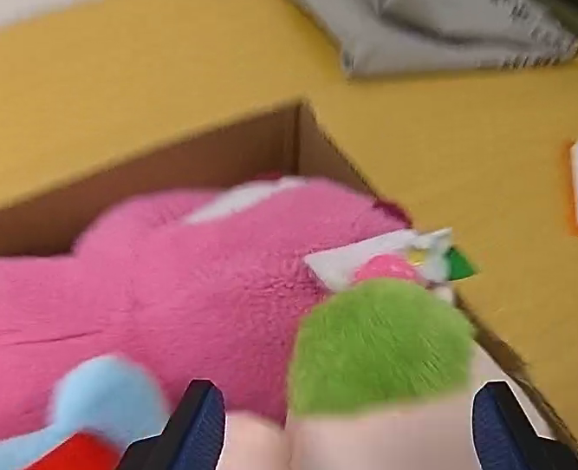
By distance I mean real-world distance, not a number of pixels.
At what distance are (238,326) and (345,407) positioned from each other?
6.0 centimetres

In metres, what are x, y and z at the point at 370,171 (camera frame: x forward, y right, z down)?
(0.388, 0.059, -0.047)

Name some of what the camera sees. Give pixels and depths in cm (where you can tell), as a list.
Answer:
- folded grey cloth bag [425,9]: 49.6 cm
- light blue plush [27,460]
- cardboard box [27,207]
- big pink plush [112,295]

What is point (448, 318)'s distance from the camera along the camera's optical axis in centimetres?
14.7

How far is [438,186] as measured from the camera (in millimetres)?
378

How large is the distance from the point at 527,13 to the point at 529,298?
1.272ft

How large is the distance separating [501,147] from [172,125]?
271 millimetres

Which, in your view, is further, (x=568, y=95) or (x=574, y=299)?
(x=568, y=95)

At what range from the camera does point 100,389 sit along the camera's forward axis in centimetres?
13.5

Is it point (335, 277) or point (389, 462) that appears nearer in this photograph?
point (389, 462)

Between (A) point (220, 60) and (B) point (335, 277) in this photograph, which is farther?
(A) point (220, 60)

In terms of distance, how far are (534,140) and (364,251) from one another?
1.007ft

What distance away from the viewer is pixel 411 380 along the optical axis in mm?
134

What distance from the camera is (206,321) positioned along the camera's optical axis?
18.5cm

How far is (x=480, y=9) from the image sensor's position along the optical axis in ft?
1.694

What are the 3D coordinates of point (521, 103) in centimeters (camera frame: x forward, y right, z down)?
(45.6, 21.5, -12.5)

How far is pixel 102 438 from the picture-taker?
130 mm

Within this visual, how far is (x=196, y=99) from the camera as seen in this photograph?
450 millimetres
